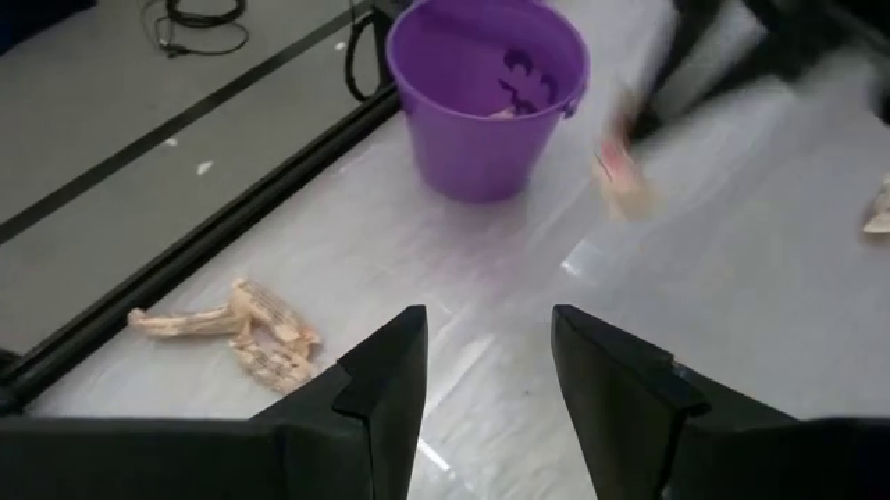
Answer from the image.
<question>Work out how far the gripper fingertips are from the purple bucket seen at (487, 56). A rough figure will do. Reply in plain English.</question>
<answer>The purple bucket sits 0.36 m from the gripper's fingertips.</answer>
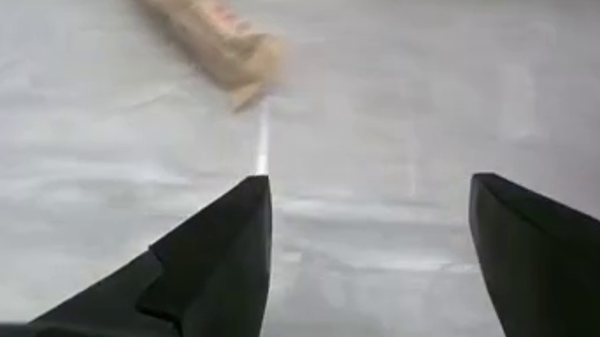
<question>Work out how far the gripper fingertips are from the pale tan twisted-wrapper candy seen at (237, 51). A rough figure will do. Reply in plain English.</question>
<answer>The pale tan twisted-wrapper candy sits 0.10 m from the gripper's fingertips.</answer>
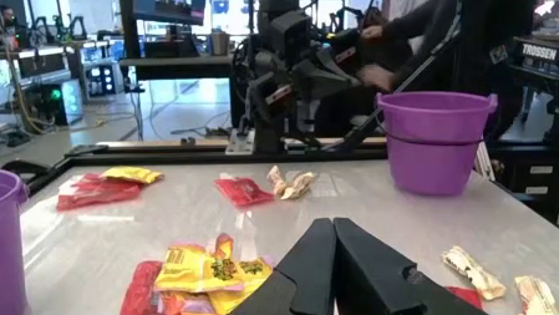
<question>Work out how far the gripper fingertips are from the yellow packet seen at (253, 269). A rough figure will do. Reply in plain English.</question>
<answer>The yellow packet seen at (253, 269) sits 0.30 m from the gripper's fingertips.</answer>
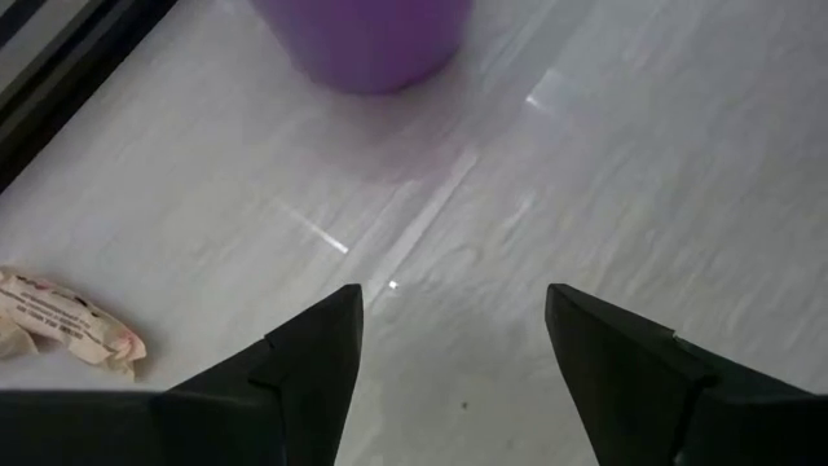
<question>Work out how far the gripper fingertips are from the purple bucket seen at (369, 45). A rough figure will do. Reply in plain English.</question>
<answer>The purple bucket sits 0.12 m from the gripper's fingertips.</answer>
